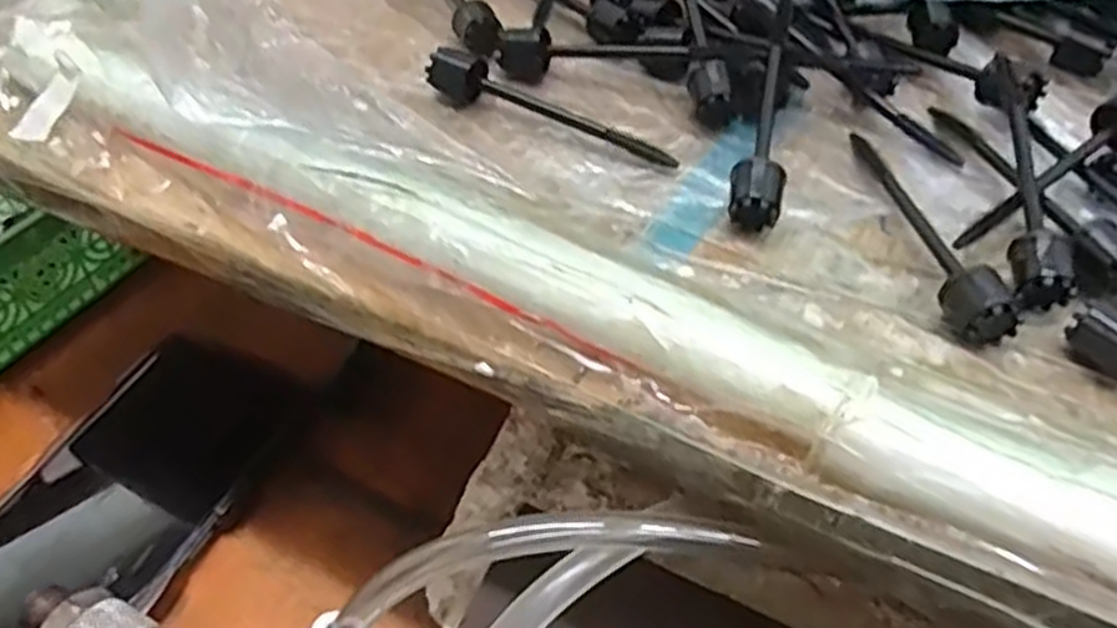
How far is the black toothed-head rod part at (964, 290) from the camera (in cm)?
24.3
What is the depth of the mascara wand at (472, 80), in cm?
27.9
